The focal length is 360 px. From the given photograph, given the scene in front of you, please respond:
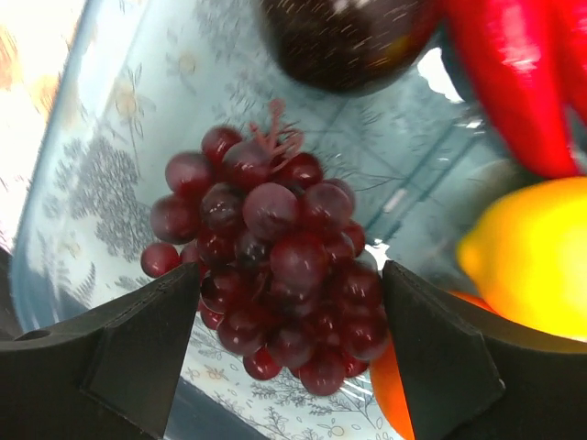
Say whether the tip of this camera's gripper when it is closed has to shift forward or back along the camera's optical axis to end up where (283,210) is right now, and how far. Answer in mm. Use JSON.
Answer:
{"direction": "back", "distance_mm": 24}

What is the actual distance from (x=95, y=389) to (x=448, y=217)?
0.553 ft

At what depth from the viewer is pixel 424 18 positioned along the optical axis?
112mm

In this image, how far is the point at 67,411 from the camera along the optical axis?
6.5cm

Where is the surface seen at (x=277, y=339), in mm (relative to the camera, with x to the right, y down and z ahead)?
(-6, 44, 137)

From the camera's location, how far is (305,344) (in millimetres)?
136

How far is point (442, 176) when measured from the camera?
0.579 ft

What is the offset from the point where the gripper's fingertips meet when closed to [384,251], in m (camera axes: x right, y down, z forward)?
(0.051, -0.004, 0.047)

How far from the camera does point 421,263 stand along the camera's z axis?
19.6cm

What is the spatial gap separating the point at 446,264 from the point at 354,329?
86mm

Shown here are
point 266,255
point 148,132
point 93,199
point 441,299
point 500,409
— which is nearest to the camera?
point 500,409

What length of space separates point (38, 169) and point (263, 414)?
0.720ft

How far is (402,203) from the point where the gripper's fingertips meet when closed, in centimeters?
7.2

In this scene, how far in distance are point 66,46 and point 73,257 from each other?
0.13 metres

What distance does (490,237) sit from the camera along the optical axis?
145 millimetres

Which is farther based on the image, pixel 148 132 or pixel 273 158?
pixel 148 132

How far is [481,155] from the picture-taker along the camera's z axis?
170 millimetres

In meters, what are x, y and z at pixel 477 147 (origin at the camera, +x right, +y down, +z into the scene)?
(0.086, -0.036, 0.168)

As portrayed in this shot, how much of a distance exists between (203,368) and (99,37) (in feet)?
0.69

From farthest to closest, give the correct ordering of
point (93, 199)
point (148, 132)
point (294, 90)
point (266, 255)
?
1. point (93, 199)
2. point (148, 132)
3. point (294, 90)
4. point (266, 255)

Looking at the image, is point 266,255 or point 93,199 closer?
point 266,255

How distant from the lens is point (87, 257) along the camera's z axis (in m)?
0.23

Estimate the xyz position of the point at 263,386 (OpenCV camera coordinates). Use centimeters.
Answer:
(-2.1, 11.2, 24.7)

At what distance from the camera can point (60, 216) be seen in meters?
0.22

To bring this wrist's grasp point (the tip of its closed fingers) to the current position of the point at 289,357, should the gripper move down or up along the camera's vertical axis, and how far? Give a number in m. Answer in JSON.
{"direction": "down", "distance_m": 0.031}

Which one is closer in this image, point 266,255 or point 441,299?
point 441,299
